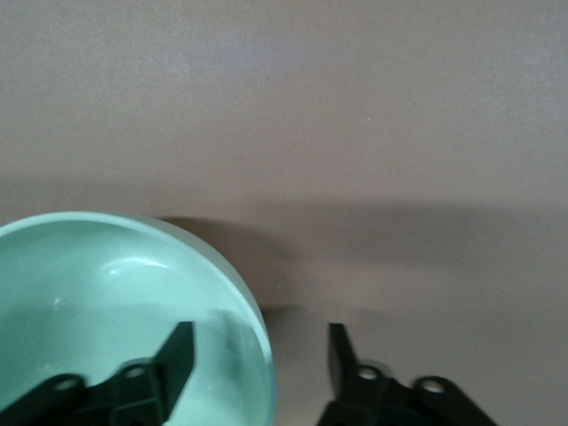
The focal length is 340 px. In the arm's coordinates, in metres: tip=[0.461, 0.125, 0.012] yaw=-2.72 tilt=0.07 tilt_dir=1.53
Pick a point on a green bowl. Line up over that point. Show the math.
Green bowl: at (98, 286)
Going straight down, the gripper lands at: (263, 339)
Offset right in the image ~ -0.085 m
Offset up in the image ~ 0.022 m
Image right, in the arm's axes = (cos(yaw), sin(yaw)) = (cos(-2.72), sin(-2.72)) = (-0.912, -0.409)
Image up, in the arm's axes = (-sin(yaw), cos(yaw)) = (0.409, -0.912)
Move = offset right * image right + offset up * image up = -0.085 * (-0.912, -0.409) + 0.022 * (0.409, -0.912) = (0.087, 0.015) m
New position = tip + move = (0.461, 0.125) + (0.087, 0.015) = (0.548, 0.140) m
Distance to move = sqrt(0.087**2 + 0.015**2) = 0.088 m
Lined up to begin with (within 0.02 m)? 0.088 >= 0.02, so no
